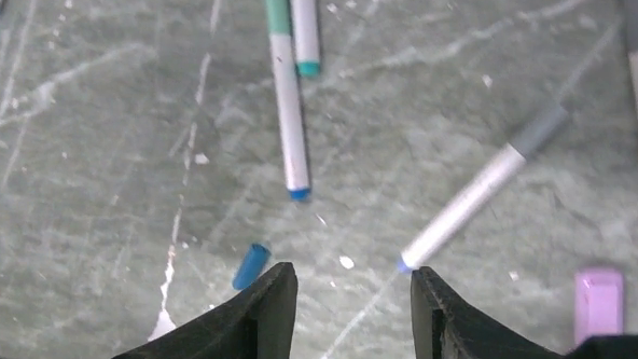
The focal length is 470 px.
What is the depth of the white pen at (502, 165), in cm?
25.6
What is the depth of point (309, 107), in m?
0.271
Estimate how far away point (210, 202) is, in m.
0.299
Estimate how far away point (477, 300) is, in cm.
27.3
